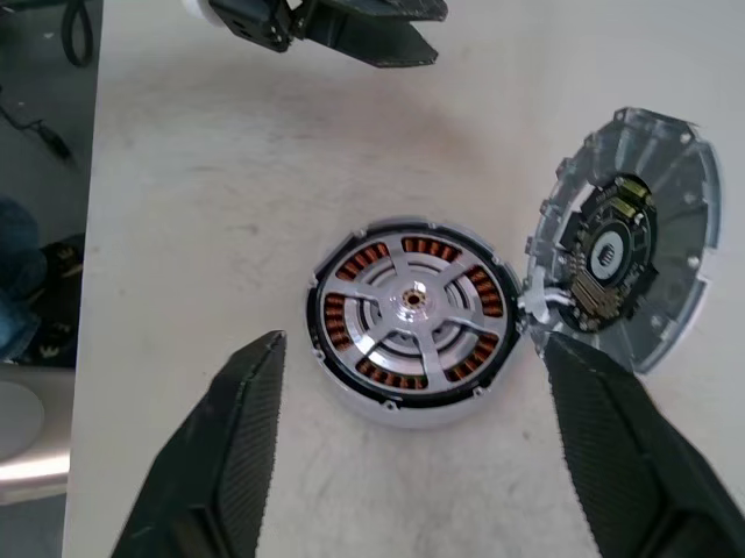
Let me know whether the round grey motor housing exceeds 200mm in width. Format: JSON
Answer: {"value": false}
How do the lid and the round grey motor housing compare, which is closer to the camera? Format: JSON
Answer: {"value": "lid"}
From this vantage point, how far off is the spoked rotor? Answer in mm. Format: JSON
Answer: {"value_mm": 187}
